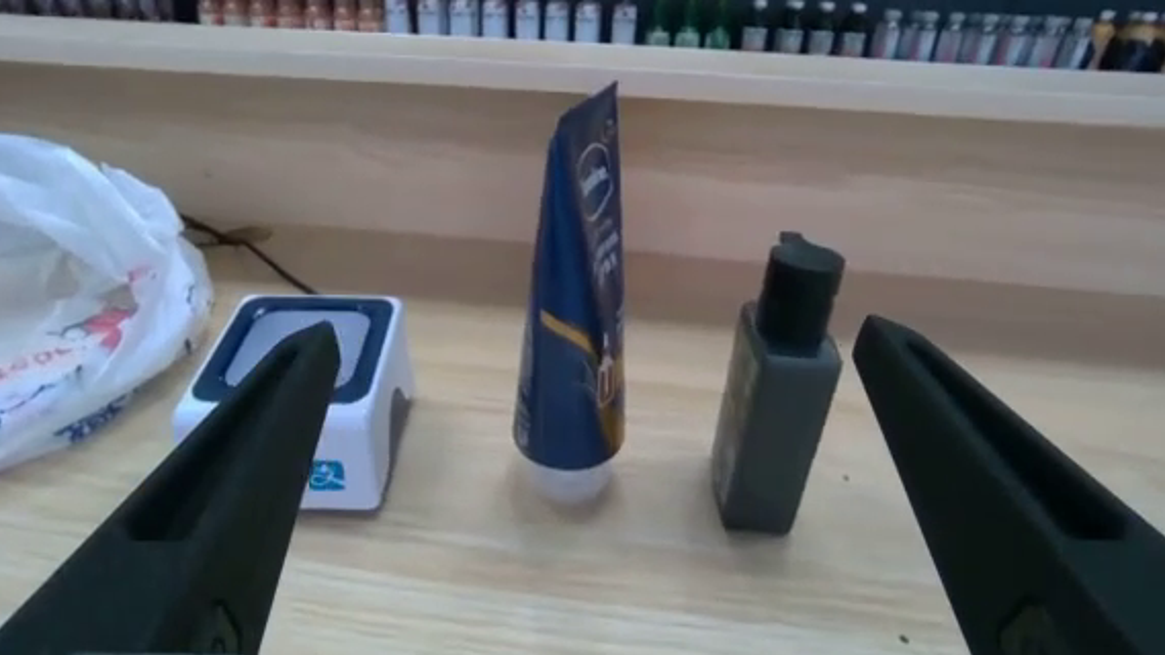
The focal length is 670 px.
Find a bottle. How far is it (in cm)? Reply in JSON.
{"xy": [785, 365], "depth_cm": 28.2}
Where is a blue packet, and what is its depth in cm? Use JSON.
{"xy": [570, 375], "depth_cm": 29.4}
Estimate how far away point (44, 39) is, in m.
0.535
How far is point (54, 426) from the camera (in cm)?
36.2
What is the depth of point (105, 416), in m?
0.396
